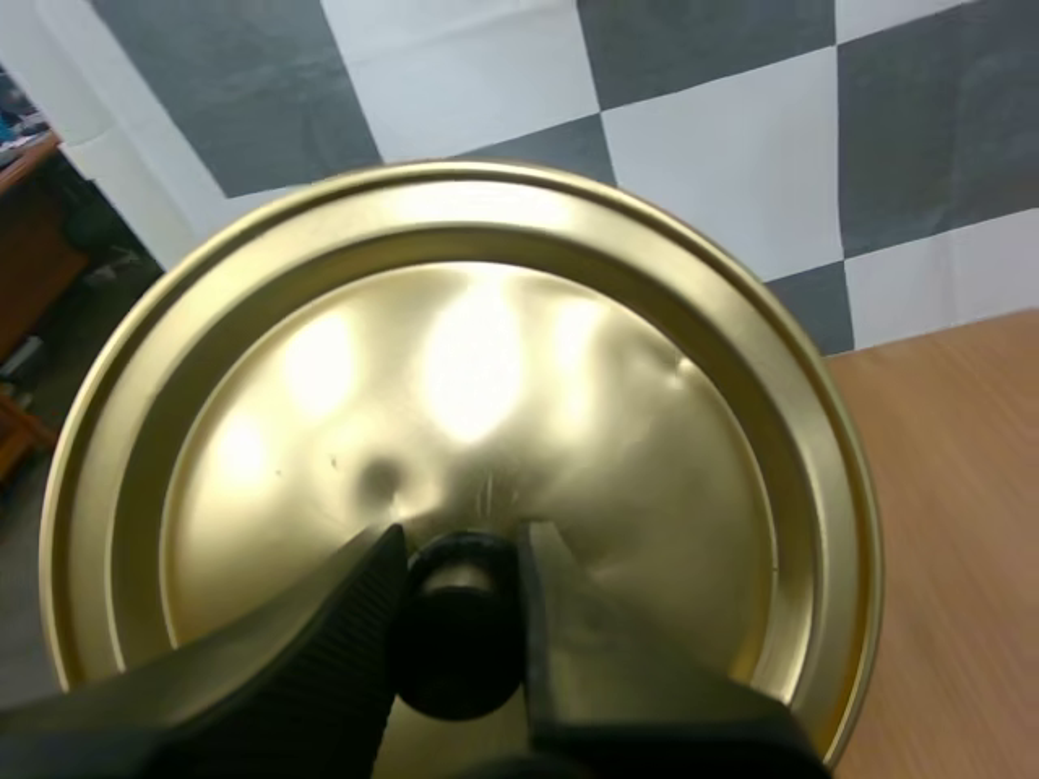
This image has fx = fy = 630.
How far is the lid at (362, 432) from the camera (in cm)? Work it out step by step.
Real size ≈ 16.8 cm
Endpoints: (75, 404), (866, 482)
Size in pixels = √((866 − 75)² + (482 − 404)²) = 795 px
Depth = focal length × real size / size in pixels = 630 × 16.8 / 795 = 13.3 cm
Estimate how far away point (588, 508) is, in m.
0.141
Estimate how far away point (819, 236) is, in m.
0.485
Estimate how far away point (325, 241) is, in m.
0.136
